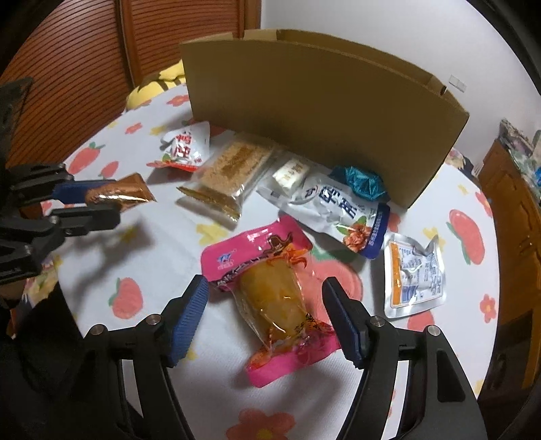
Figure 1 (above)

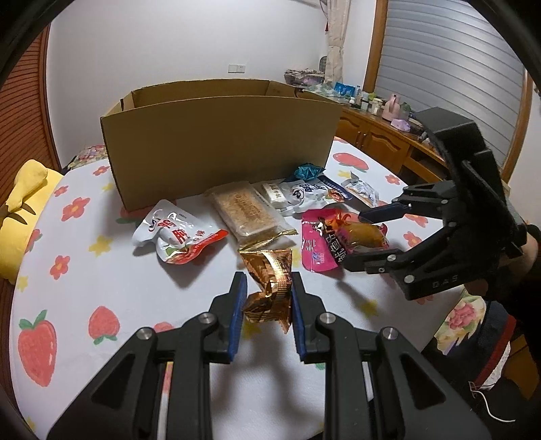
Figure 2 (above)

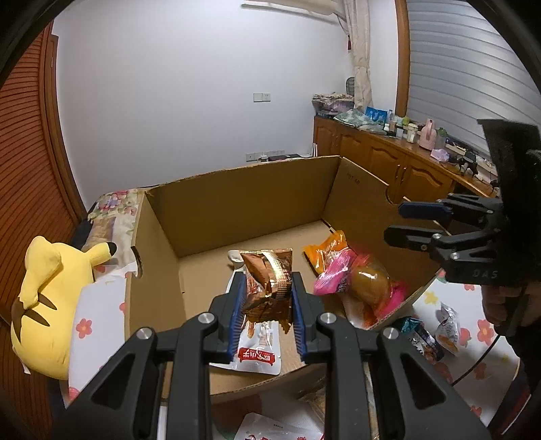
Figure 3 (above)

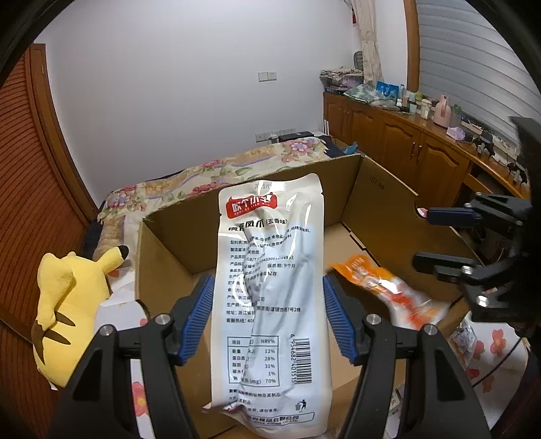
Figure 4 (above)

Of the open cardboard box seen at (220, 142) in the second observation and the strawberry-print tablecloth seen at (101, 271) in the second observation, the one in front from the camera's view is the strawberry-print tablecloth.
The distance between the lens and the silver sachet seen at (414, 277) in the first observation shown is thirteen centimetres.
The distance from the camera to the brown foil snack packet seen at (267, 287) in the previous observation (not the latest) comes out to eleven centimetres.
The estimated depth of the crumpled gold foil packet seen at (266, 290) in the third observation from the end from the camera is ten centimetres.
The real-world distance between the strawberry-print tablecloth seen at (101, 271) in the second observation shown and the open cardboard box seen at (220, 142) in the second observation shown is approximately nineteen centimetres.
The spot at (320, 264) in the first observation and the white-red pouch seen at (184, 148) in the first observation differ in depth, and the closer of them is the spot at (320, 264) in the first observation.
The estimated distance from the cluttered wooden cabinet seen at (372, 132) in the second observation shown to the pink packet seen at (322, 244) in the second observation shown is one hundred forty-one centimetres.
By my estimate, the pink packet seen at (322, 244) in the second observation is twenty-one centimetres from the camera.
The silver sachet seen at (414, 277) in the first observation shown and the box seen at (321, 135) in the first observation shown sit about fifteen centimetres from each other.
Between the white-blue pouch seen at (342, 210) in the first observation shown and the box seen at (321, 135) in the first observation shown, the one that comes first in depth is the white-blue pouch.
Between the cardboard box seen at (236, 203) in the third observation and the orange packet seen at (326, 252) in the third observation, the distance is fifteen centimetres.
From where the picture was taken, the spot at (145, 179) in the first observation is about twenty centimetres away.
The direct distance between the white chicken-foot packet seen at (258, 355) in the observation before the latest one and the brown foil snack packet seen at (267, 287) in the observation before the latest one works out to thirteen centimetres.
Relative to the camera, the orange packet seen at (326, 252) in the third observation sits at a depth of thirty centimetres.
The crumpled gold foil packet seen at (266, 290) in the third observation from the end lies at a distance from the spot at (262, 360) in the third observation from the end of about seven centimetres.
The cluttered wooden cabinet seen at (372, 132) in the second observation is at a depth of one hundred twenty-four centimetres.
